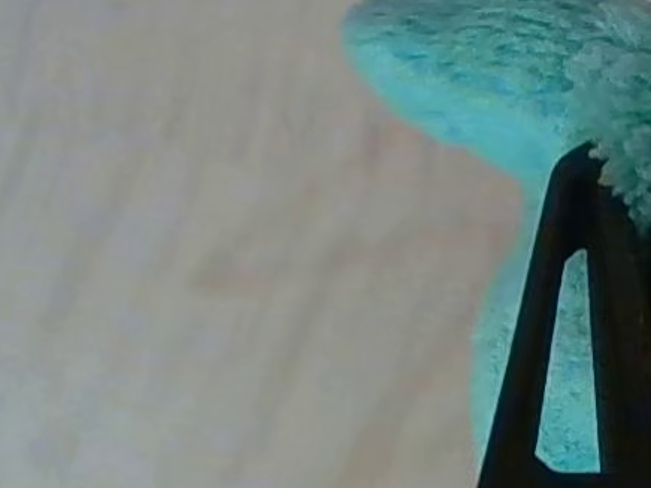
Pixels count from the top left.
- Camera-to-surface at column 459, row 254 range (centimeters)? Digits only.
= 32.2
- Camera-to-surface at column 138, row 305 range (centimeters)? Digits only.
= 38.2
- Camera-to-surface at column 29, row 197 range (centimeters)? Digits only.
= 41.4
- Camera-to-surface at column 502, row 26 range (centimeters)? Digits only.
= 14.0
